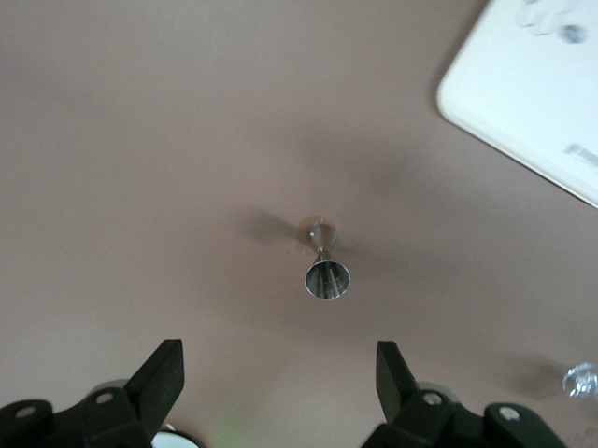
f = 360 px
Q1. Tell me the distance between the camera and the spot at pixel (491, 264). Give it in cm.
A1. That's 51.4cm.

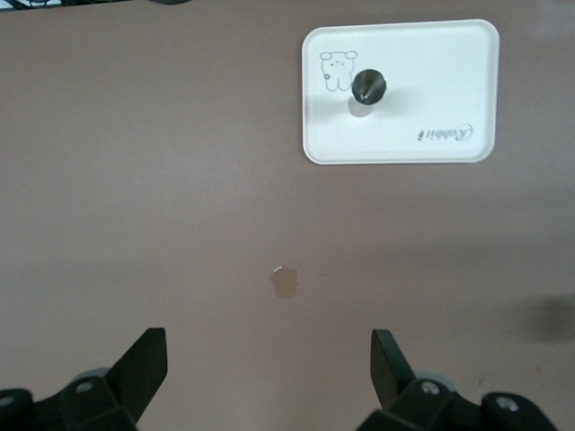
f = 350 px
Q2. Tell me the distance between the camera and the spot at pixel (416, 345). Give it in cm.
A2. That's 61.2cm.

